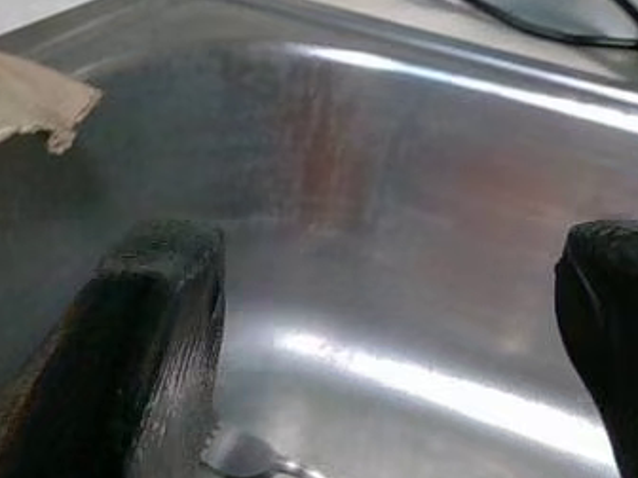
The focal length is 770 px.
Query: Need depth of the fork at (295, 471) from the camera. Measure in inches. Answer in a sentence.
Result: In this image, the depth of the fork at (295, 471) is roughly 14.2 in.
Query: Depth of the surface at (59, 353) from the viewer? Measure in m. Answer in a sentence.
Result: Measured from the camera, the surface at (59, 353) is 0.070 m away.
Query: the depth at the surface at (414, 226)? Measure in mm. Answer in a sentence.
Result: The distance between the lens and the surface at (414, 226) is 365 mm.
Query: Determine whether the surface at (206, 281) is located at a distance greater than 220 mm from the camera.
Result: no
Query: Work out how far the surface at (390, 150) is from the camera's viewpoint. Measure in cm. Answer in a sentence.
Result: Measured from the camera, the surface at (390, 150) is 34.8 cm away.
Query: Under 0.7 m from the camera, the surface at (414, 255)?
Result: yes
